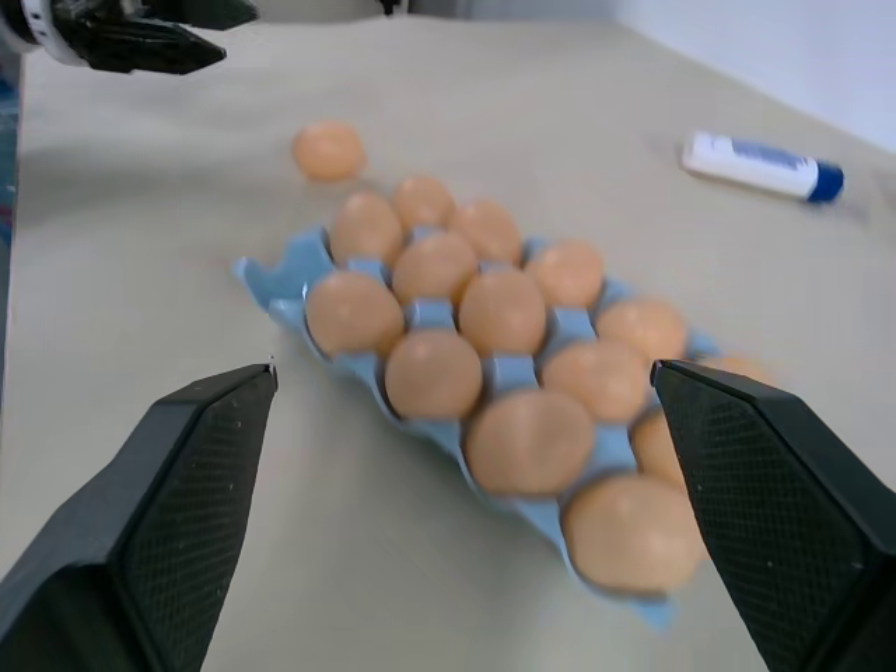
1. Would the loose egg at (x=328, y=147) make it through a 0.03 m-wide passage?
No.
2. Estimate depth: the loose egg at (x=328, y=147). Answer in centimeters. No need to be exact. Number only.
38
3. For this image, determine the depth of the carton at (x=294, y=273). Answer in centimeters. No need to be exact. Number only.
29
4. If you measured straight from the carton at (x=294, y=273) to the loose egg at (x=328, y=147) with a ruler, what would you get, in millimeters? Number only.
130
